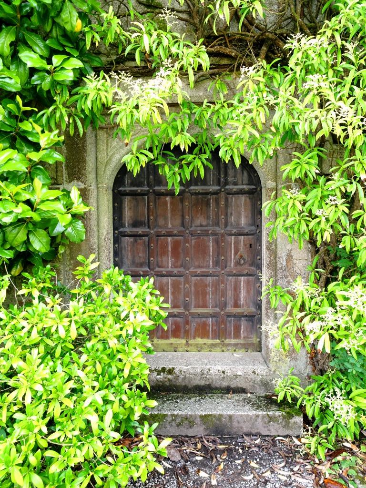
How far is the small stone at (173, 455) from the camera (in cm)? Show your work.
Endpoints: (172, 446), (172, 461)
Actual size: about 10.1 cm
Size in pixels = 461 - 446 = 15 px
Focal length: about 340 px
Distance from the camera = focal length * actual size / size in pixels = 340 * 10.1 / 15 = 228.9 cm
